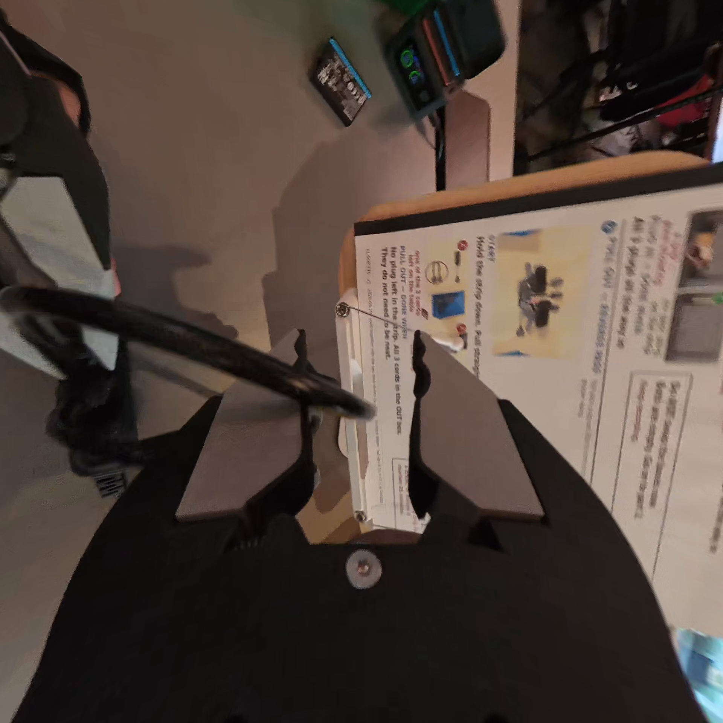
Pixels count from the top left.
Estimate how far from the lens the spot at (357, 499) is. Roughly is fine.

27 cm

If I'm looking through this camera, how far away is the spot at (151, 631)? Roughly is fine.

4 cm

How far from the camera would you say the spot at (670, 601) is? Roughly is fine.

21 cm

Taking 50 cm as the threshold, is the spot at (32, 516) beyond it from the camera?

no

